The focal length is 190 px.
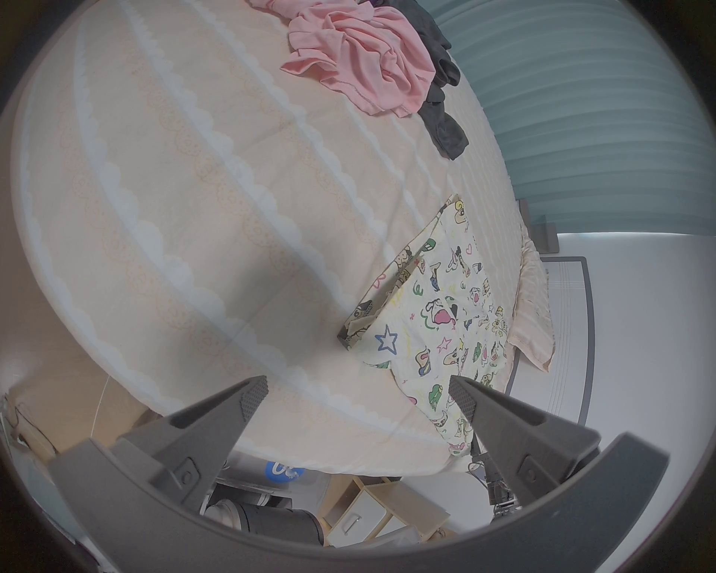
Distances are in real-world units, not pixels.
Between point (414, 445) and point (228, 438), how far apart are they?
329mm

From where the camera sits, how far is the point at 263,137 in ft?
0.398

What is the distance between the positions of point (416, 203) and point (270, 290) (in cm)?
20.8

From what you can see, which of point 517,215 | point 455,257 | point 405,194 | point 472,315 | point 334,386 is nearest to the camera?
point 334,386

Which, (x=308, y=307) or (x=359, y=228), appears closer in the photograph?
(x=308, y=307)

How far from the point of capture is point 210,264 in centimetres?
10.7

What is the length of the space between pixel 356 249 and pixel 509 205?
3.252ft

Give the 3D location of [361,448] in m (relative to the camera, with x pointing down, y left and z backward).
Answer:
(0.194, -0.006, -0.190)

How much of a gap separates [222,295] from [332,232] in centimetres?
10.0

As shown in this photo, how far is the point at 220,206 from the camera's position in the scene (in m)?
0.108

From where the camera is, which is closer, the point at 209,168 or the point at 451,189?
the point at 209,168

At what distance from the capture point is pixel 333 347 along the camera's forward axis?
16.5 cm

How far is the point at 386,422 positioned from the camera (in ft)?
0.699

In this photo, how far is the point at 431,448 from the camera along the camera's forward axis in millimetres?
304

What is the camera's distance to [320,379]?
0.157 meters

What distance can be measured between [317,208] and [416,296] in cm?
12.8

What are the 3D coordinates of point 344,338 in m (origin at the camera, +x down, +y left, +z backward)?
(0.046, 0.011, -0.169)

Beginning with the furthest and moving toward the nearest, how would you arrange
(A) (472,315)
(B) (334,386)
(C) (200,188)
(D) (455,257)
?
(A) (472,315)
(D) (455,257)
(B) (334,386)
(C) (200,188)

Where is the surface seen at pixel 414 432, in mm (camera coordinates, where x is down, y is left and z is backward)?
(234, -93, -256)

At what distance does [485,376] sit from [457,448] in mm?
206

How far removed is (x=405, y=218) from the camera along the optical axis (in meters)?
0.222

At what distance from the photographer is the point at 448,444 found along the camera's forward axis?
14.03 inches
